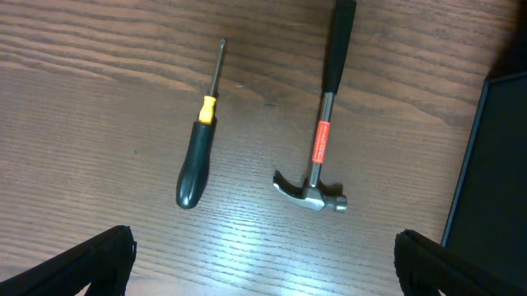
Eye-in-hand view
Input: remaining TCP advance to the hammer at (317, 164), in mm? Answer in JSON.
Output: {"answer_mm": 129}
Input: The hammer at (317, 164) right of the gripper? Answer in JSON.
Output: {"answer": true}
